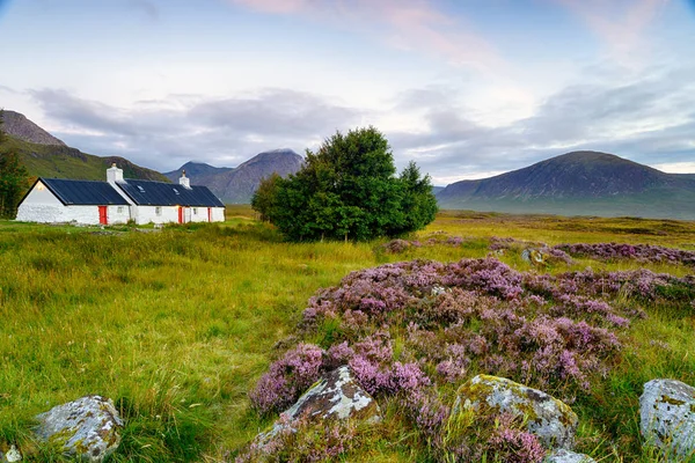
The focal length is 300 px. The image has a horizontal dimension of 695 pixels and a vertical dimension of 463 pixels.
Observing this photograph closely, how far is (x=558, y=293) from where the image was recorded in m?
7.25

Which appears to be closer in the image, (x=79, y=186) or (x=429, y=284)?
(x=429, y=284)

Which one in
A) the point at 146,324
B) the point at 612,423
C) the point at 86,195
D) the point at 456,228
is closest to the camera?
the point at 612,423

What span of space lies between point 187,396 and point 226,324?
270 centimetres

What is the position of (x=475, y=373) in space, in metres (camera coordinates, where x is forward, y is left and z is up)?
(4.16, -1.77, -1.96)

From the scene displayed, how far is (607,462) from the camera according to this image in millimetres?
2740

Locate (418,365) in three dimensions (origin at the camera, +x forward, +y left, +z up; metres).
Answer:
(4.07, -0.96, -1.81)

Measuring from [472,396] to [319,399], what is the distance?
1.63 metres

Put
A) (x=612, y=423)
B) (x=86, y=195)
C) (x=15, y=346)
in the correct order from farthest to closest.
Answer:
(x=86, y=195) > (x=15, y=346) > (x=612, y=423)

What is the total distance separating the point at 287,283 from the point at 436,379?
681 centimetres

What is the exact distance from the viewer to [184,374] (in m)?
4.37

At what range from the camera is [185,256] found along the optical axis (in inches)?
459

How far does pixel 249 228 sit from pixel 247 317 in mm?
21648

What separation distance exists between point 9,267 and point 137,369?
7.58m

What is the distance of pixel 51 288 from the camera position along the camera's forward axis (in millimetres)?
7332

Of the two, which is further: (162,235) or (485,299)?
(162,235)

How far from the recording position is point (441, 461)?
8.46 feet

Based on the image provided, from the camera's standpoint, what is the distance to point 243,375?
4.87m

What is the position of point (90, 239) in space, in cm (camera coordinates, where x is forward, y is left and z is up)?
(1313, 1120, -33)

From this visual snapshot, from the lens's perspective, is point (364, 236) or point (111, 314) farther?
point (364, 236)

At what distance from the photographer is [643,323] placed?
5.91m

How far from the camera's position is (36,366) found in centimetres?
449

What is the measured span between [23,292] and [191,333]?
4578mm
